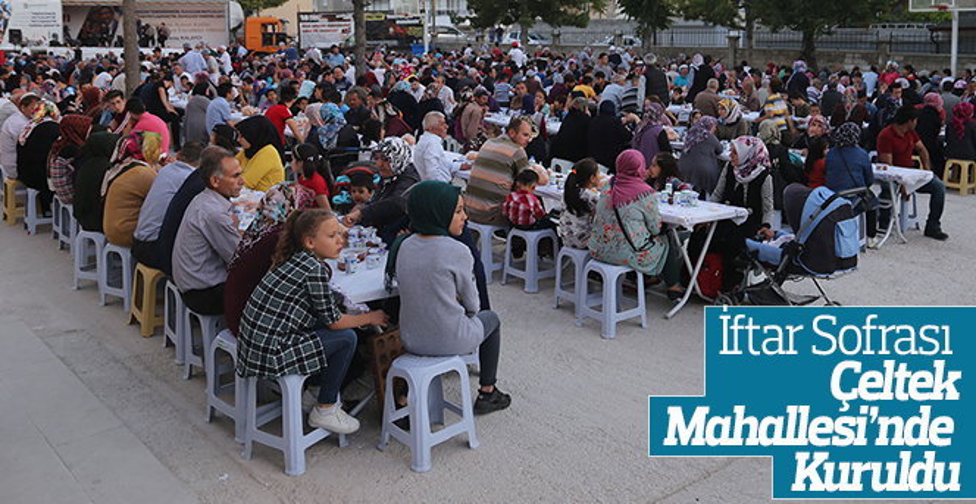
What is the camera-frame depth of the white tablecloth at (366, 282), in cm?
482.8
